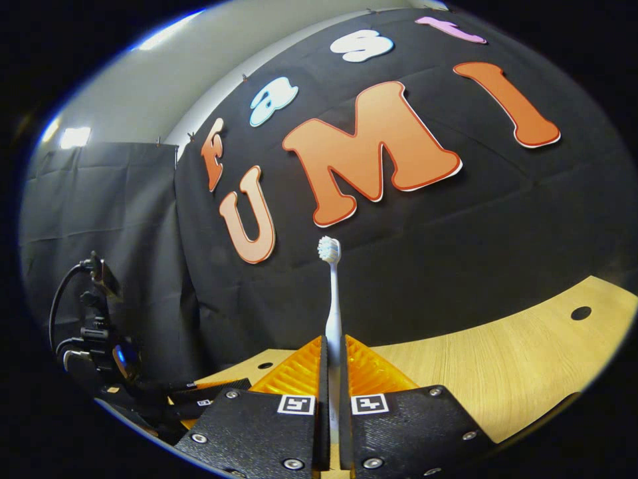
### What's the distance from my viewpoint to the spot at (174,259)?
0.886 m

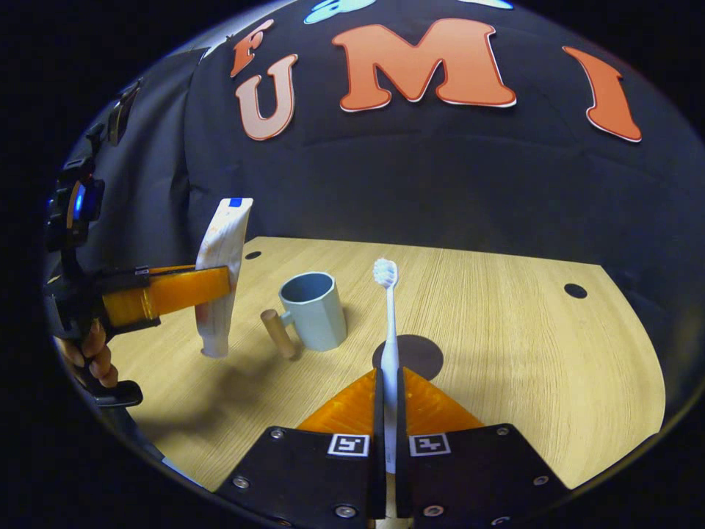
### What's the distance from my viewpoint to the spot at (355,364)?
0.300 m

